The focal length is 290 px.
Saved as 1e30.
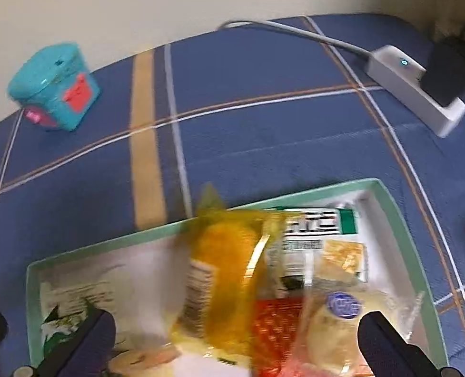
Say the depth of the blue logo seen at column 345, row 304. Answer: about 12.6 cm
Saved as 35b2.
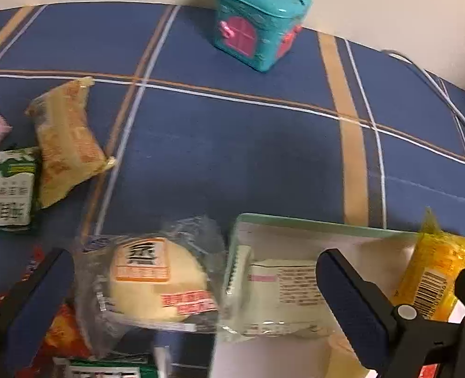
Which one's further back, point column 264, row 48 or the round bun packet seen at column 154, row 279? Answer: point column 264, row 48
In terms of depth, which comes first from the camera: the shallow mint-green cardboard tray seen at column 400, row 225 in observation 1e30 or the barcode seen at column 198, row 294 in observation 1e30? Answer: the barcode
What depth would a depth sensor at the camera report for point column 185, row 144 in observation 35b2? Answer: about 22.8 cm
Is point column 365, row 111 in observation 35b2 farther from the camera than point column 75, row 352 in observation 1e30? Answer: yes
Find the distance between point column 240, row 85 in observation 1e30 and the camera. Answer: about 29.5 cm
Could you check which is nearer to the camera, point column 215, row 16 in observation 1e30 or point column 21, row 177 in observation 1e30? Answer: point column 21, row 177 in observation 1e30
